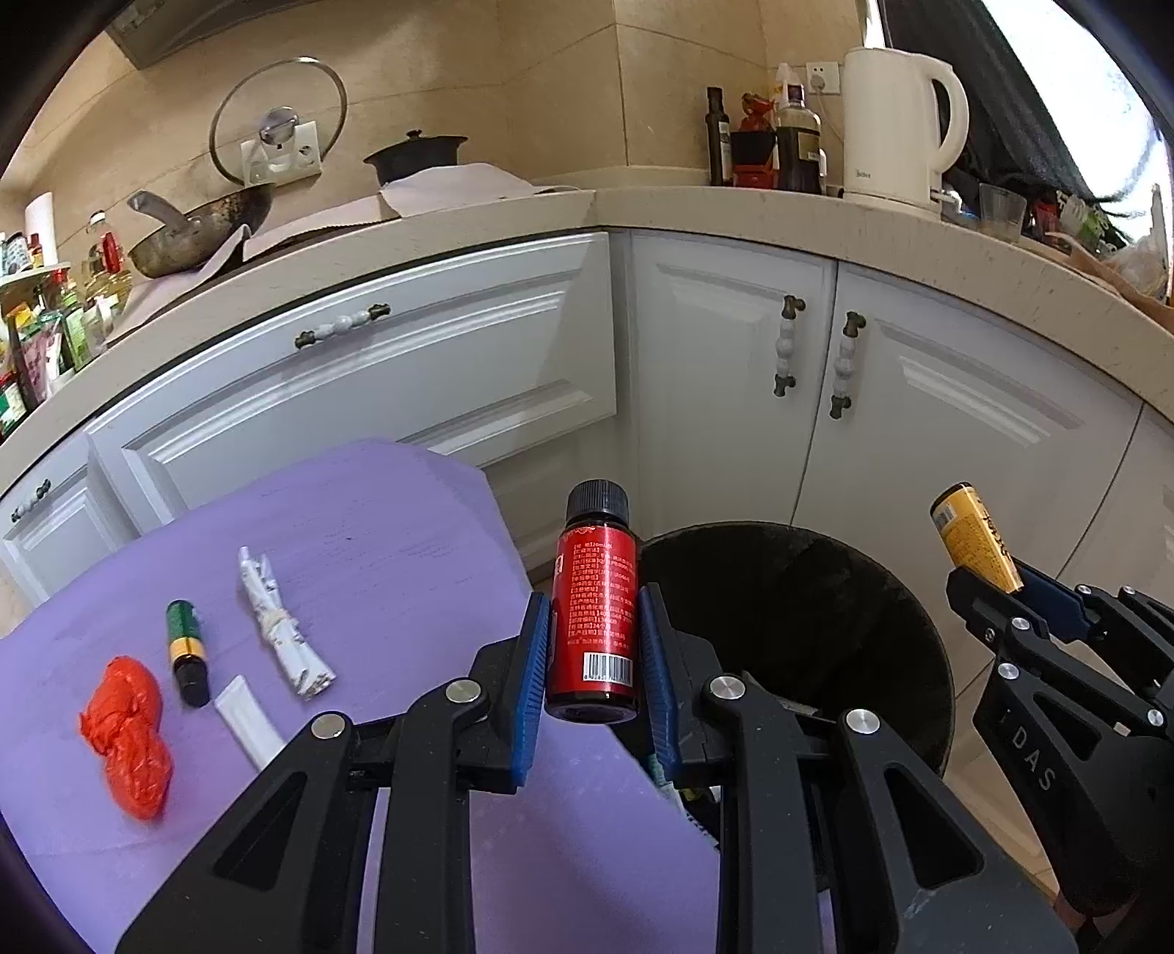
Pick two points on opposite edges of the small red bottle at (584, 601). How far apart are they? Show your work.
Real span ≈ 2.2 cm
Endpoints: (551, 601), (636, 602)
Span in the image = √((636 − 551)² + (602 − 601)²) = 85 px
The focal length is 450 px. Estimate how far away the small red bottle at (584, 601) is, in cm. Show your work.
Distance = focal length × real span ÷ span in the image = 450 × 2.2 ÷ 85 = 11.6 cm
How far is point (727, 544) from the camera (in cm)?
34.8
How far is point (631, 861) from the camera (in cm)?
10.8
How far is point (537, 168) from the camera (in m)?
0.86
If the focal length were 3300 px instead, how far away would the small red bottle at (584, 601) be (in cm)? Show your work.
Distance = focal length × real span ÷ span in the image = 3300 × 2.2 ÷ 85 = 85.4 cm
